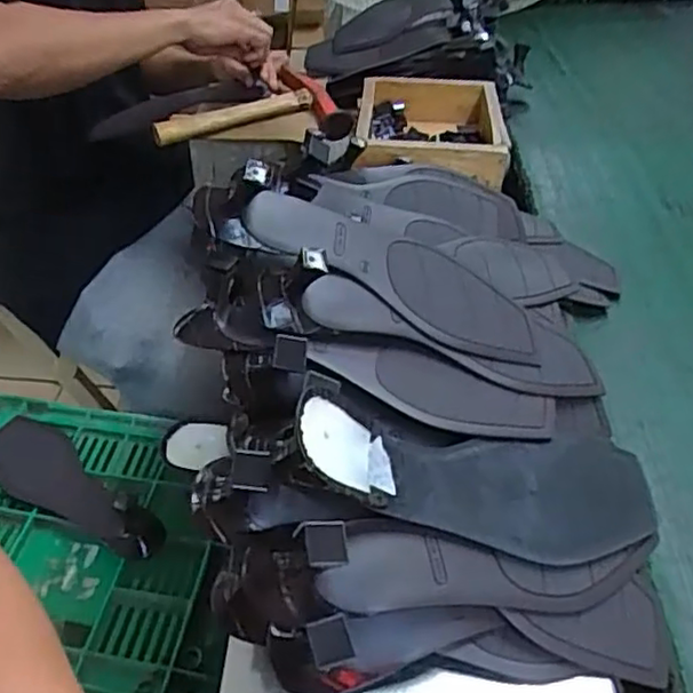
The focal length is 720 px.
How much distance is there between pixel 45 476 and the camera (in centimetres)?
74.5

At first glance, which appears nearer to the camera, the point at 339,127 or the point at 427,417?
the point at 427,417

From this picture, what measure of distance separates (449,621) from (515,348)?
0.187 m

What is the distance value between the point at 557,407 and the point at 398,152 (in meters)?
0.343

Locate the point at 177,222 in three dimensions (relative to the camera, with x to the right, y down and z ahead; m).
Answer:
(-0.240, -0.176, 0.989)

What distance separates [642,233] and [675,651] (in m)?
0.445

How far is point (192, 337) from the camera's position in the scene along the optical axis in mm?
442

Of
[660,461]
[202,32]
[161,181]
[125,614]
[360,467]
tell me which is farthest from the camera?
[161,181]

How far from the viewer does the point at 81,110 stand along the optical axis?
0.974 meters

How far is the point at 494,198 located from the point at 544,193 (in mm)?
185

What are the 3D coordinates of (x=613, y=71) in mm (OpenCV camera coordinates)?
(414, -433, 1156)

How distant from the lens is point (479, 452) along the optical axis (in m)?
0.432

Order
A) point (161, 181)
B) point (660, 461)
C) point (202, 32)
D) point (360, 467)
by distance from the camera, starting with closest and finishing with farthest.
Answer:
point (360, 467), point (660, 461), point (202, 32), point (161, 181)

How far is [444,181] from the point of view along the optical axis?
643 millimetres

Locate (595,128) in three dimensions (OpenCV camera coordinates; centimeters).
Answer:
(31.7, -28.3, 95.5)

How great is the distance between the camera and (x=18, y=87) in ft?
2.075

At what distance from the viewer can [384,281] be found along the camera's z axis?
0.482 meters

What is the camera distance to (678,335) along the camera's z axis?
63.0cm

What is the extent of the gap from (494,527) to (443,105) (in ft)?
1.956

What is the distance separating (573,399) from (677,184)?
44.7 cm

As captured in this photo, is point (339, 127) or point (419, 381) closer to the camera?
point (419, 381)

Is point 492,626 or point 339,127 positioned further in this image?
point 339,127

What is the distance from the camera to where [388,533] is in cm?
38.6
